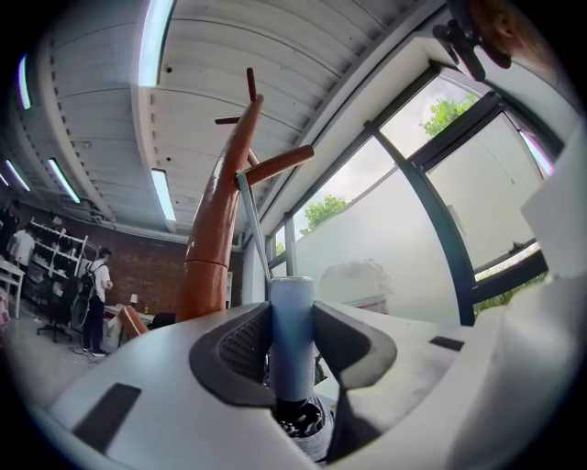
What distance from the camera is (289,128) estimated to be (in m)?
1.39

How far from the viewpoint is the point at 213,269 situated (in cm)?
8.4

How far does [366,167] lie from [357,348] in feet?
4.85

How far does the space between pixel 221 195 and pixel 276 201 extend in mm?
2057

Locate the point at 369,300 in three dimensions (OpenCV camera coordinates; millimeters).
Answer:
(258, 218, 407)

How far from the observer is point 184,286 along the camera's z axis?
7.4 centimetres

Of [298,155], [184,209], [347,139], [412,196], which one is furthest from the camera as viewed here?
[184,209]

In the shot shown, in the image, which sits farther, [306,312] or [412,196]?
[412,196]

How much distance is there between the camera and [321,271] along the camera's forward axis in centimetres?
149.7

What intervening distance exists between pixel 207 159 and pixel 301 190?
1.38m

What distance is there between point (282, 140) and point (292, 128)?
0.20 meters

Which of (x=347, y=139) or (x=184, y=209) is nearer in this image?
(x=347, y=139)

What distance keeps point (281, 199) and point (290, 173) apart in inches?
16.82

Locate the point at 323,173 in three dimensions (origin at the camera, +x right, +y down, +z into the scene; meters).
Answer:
(0.395, -0.784, 1.659)

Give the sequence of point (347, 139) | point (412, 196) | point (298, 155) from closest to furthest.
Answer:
1. point (298, 155)
2. point (412, 196)
3. point (347, 139)

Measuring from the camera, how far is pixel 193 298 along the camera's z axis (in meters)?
0.07

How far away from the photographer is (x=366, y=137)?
1131mm

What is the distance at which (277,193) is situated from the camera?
207.2cm

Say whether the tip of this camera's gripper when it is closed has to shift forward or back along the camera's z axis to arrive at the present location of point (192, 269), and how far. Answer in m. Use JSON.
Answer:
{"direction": "back", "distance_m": 0.031}

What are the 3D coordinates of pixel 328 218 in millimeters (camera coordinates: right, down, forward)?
(412, -188, 1530)

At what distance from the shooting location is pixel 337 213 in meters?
1.42

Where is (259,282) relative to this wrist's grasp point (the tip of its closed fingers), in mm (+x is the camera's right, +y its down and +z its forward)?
(-637, 837, 2428)

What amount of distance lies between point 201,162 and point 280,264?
2.03m

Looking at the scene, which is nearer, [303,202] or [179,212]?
[303,202]

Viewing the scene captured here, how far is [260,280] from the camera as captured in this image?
2565 millimetres

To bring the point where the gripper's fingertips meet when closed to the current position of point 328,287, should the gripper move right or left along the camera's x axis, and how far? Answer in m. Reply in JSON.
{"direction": "right", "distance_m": 0.128}

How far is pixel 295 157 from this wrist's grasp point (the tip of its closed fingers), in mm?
154
